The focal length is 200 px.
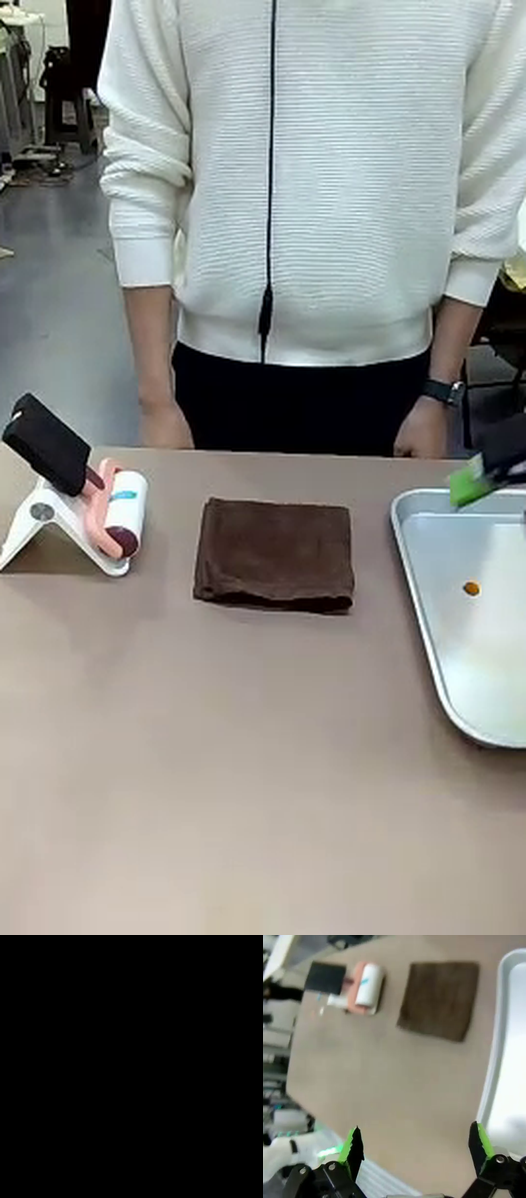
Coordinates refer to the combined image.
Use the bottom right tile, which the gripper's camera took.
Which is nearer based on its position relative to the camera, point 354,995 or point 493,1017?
point 493,1017

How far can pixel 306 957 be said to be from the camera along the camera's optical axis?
2.735m

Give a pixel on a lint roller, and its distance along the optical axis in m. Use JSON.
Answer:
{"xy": [363, 987], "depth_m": 0.420}

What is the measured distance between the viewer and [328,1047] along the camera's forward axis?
1.903 ft

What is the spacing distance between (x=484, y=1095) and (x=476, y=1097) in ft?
0.097

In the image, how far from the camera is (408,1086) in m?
0.392

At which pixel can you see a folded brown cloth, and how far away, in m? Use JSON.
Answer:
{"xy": [441, 997], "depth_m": 0.355}

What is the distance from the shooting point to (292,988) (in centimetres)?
212.3

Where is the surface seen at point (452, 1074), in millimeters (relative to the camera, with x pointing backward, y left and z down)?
(-338, -101, 14)

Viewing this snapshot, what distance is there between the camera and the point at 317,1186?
8.2 centimetres

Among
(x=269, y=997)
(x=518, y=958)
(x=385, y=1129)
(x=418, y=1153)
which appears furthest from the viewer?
(x=269, y=997)

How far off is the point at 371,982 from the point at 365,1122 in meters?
0.323

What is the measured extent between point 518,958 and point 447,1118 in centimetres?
31.0

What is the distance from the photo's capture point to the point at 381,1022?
456 mm

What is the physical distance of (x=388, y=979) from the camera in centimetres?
45.8

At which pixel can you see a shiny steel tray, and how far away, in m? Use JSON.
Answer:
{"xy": [502, 1077], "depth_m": 0.284}

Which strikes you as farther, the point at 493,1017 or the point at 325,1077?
the point at 325,1077

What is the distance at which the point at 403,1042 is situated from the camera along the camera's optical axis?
1.346 feet

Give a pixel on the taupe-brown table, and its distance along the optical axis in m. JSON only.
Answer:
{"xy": [384, 1072], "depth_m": 0.433}

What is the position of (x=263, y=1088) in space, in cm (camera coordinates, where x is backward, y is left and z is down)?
(-185.4, 142.2, 23.1)

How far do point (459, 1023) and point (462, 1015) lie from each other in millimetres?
17
